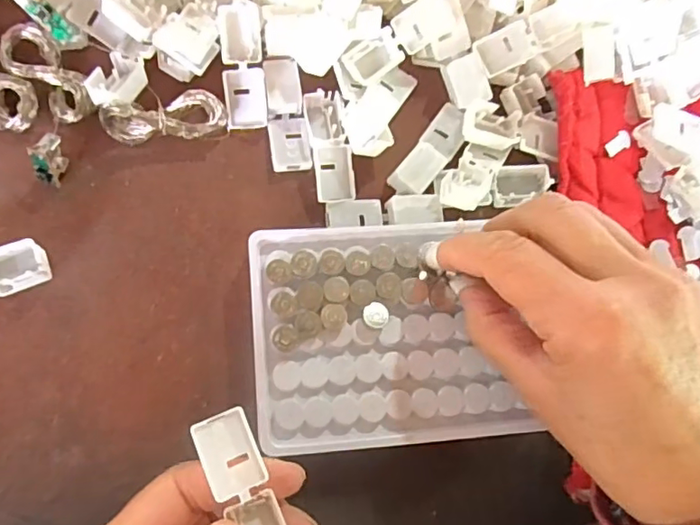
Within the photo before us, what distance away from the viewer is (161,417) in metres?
0.24

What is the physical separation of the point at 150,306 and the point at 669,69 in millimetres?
288

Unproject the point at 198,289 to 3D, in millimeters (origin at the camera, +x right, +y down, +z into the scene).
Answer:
(-71, 12, 259)

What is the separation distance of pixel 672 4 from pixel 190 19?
0.24m

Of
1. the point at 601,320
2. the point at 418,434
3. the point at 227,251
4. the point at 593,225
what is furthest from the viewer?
the point at 227,251

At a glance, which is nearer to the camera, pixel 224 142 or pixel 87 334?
pixel 87 334

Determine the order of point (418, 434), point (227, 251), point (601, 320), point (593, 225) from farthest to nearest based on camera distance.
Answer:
point (227, 251), point (418, 434), point (593, 225), point (601, 320)

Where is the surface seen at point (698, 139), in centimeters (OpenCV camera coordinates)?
(17.6, -6.2, 30.0)

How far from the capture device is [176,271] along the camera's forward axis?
0.26 metres

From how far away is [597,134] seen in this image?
29.3 centimetres

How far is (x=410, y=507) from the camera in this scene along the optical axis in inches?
9.98

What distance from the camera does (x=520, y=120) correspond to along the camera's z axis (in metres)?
0.29

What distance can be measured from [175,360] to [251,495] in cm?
8.1

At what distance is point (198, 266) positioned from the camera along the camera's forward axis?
10.33 inches

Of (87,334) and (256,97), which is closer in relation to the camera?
(87,334)

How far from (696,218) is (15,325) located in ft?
1.08

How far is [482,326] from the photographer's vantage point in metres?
0.23

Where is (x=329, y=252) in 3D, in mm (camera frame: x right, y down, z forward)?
(-9, -5, 247)

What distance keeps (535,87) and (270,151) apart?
14.0cm

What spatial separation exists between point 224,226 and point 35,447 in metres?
0.13

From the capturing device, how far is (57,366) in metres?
0.24

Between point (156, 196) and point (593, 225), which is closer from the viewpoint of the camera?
point (593, 225)

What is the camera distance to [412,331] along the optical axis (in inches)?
9.85
